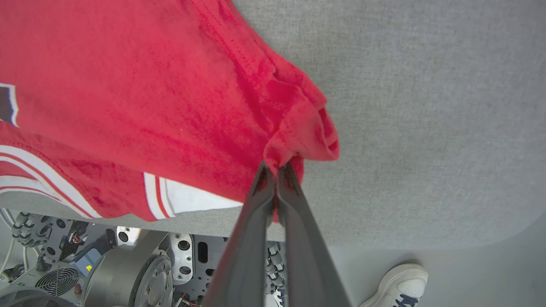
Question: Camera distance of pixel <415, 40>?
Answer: 5.4 in

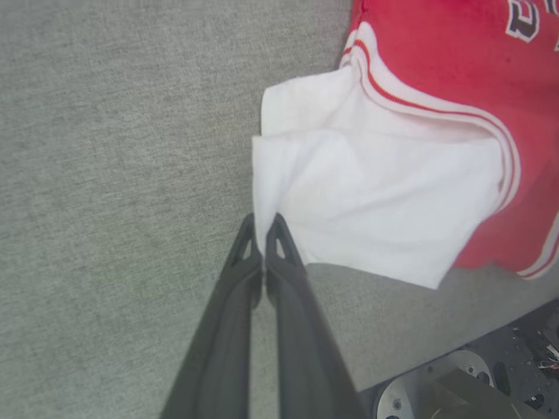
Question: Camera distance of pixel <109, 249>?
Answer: 5.0 in

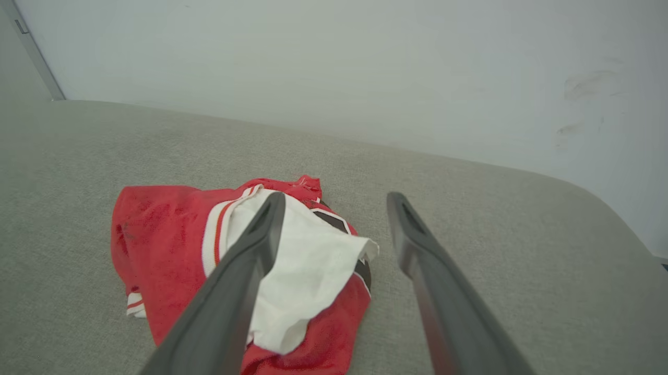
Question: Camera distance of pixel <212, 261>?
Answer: 6.3 in

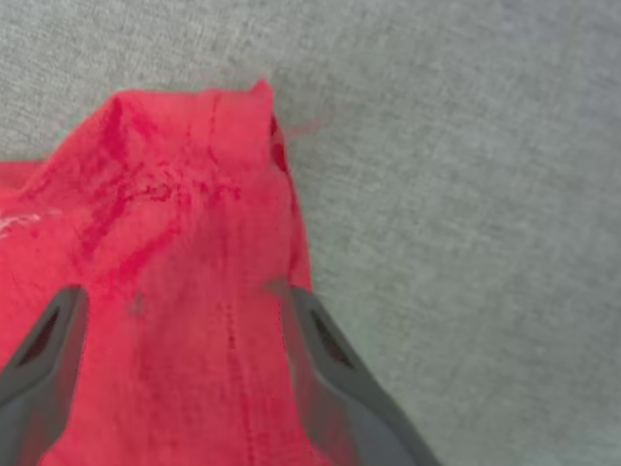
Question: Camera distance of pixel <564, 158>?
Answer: 5.9 in

